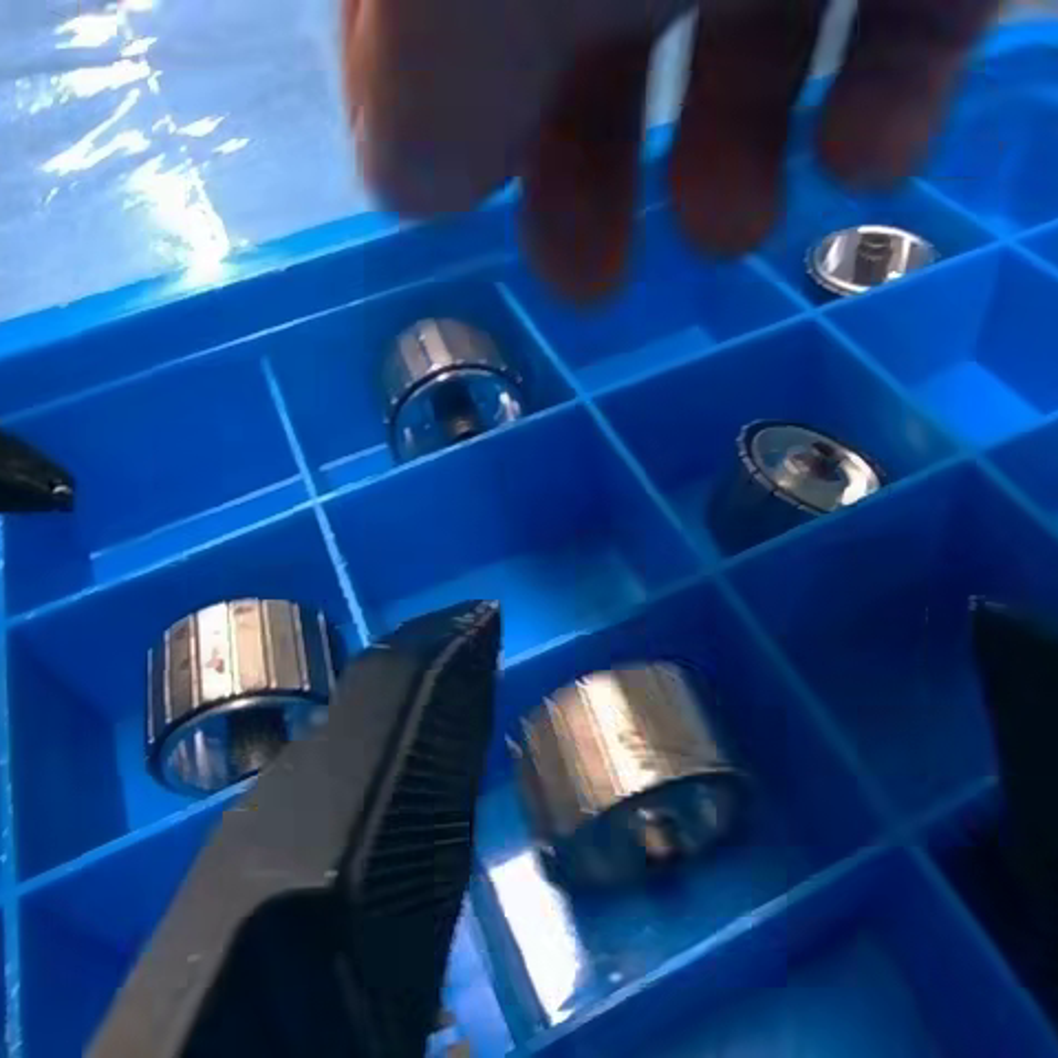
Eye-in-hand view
How wide should I open the fingers to get around the metal roller at (629, 783)? Use mm. Format: JSON
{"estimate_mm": 30}
